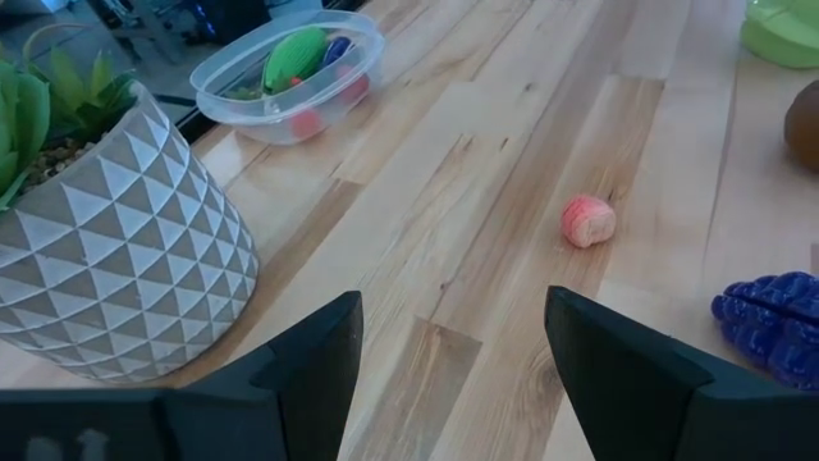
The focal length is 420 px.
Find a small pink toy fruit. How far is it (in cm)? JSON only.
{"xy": [586, 219], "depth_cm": 22.3}
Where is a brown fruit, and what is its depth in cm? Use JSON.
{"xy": [797, 138], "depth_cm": 22.9}
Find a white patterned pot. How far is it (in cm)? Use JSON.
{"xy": [129, 263], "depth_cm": 19.1}
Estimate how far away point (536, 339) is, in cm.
20.8
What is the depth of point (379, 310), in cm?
24.1
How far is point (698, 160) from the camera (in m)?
0.26
